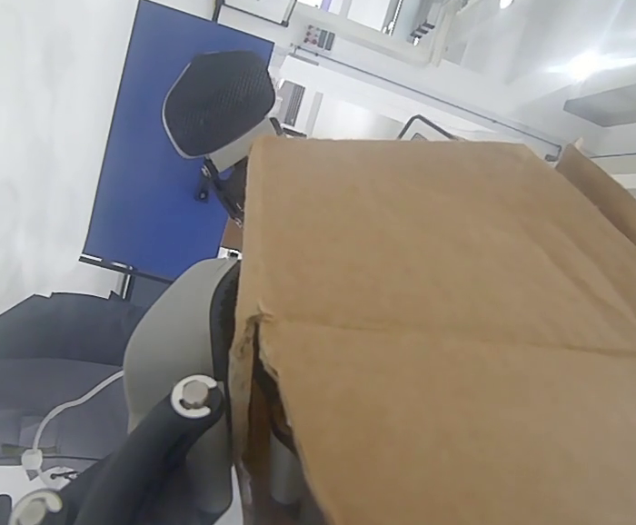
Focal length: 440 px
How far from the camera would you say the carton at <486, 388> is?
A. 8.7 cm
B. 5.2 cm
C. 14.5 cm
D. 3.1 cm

A

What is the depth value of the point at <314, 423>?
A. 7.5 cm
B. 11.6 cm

A

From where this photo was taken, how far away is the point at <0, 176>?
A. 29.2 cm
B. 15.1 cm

A

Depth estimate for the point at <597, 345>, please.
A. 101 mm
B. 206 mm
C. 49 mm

A

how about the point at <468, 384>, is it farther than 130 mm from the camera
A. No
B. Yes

A

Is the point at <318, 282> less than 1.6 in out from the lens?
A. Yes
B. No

B

